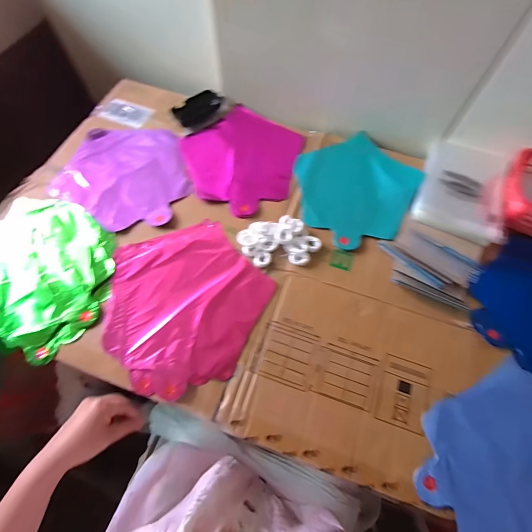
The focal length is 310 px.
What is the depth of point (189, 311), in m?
0.470
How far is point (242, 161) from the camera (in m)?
0.596
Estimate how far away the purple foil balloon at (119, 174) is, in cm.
57.1
